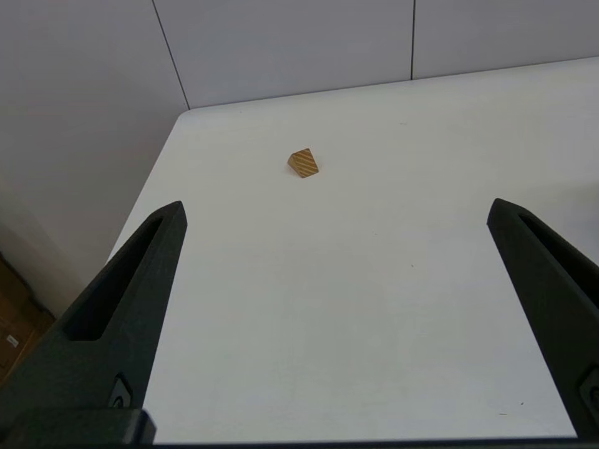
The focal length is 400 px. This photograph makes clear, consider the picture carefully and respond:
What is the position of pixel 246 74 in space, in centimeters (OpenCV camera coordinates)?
(-8.9, -25.3, 68.4)

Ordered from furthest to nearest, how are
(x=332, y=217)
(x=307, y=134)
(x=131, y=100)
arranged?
(x=131, y=100) → (x=307, y=134) → (x=332, y=217)

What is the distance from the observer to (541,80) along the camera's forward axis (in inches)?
24.89

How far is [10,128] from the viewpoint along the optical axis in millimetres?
739

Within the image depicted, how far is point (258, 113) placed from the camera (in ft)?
2.20

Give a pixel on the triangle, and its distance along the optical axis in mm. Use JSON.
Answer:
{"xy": [303, 163], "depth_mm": 516}

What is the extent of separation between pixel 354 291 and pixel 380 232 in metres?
0.08

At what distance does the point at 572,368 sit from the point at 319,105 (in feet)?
2.06

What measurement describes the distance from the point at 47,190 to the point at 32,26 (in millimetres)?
327

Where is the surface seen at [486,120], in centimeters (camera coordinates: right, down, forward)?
(26.5, -14.7, 56.1)

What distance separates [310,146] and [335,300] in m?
0.28

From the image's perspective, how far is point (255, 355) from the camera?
0.33m

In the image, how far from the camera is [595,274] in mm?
83

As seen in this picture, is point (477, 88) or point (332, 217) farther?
point (477, 88)

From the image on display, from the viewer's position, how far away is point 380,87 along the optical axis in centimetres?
68.8

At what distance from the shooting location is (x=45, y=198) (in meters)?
0.85

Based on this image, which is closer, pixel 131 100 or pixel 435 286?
pixel 435 286

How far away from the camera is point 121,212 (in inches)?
34.35
